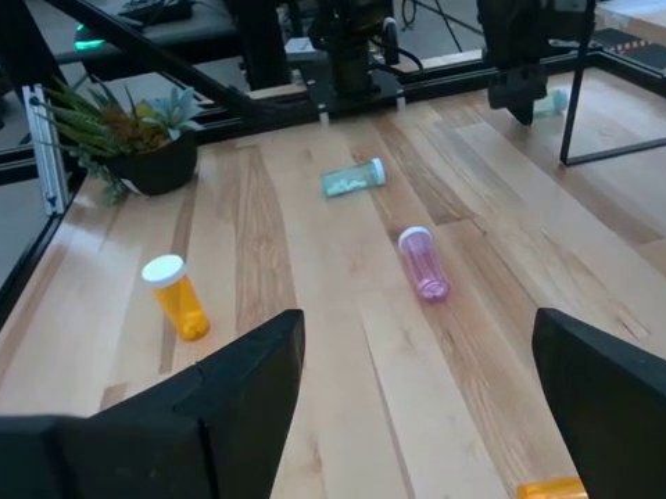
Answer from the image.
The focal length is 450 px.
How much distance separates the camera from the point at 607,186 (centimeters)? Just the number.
39.8

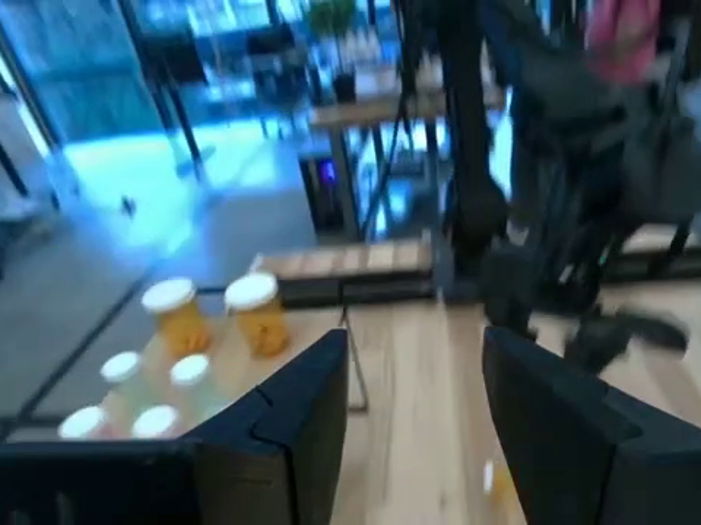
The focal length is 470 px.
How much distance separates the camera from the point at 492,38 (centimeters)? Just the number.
43.0

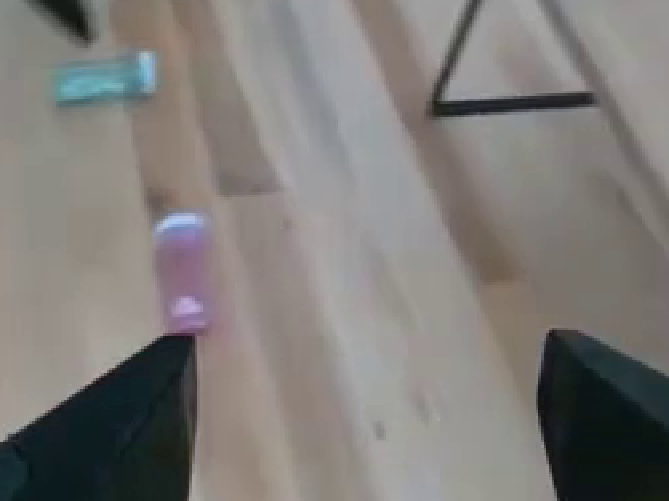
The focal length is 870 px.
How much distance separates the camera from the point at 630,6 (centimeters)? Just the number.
43.5

